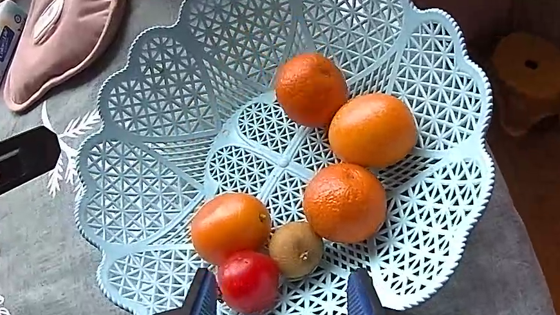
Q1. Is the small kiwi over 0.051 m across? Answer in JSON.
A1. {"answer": false}

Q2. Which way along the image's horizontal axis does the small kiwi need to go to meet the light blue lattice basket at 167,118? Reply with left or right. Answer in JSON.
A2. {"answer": "left"}

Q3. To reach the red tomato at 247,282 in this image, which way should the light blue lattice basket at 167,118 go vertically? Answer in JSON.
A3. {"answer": "down"}

